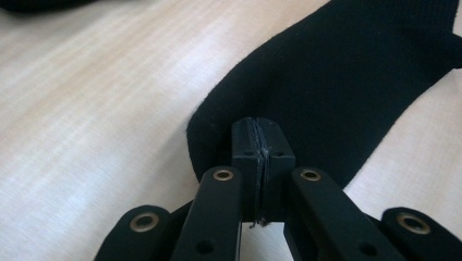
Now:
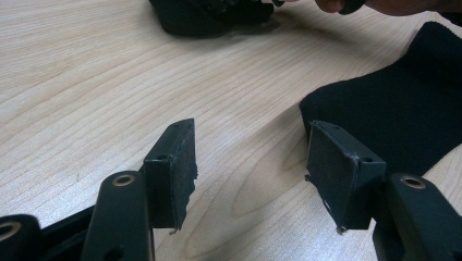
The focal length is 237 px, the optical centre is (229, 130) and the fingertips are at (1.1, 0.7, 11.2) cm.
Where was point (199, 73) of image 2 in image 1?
[71, 66]
